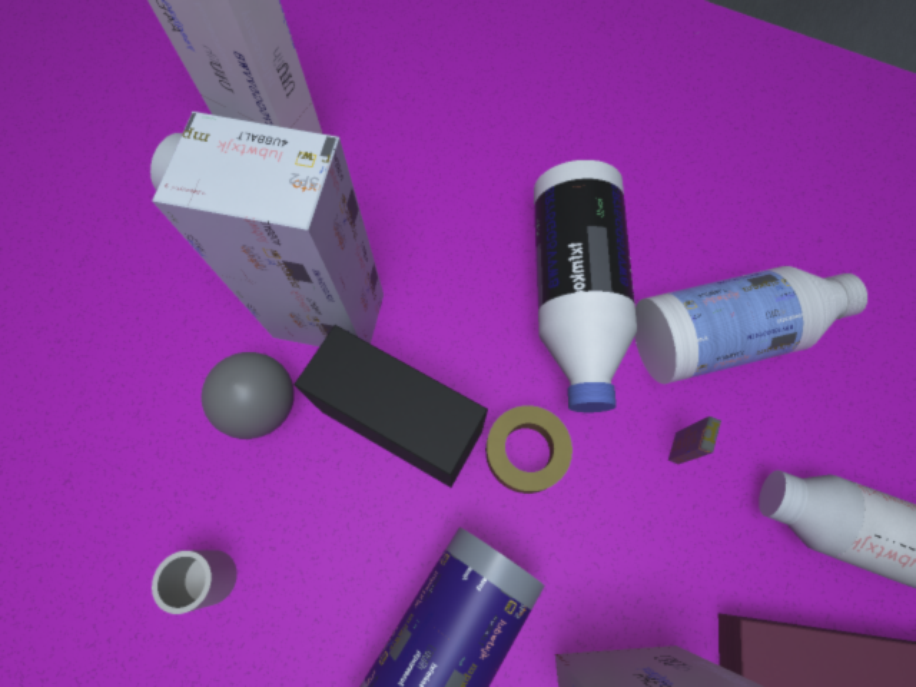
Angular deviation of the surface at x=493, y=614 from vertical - 71 degrees
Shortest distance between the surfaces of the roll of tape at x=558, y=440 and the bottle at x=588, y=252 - 0.9 centimeters
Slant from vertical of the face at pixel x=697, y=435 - 1 degree
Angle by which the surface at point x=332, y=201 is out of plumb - 0 degrees
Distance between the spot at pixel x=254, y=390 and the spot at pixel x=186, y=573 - 12.4 centimeters
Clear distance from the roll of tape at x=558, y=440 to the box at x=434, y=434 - 0.5 centimeters
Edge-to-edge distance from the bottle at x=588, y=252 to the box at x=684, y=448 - 4.9 centimeters
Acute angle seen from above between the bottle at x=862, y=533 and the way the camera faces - 70 degrees
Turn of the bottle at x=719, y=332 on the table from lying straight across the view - 14 degrees
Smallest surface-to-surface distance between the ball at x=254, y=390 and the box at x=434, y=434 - 1.4 centimeters
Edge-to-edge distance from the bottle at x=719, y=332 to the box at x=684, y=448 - 3.0 centimeters
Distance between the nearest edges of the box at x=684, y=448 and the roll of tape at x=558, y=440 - 6.8 centimeters
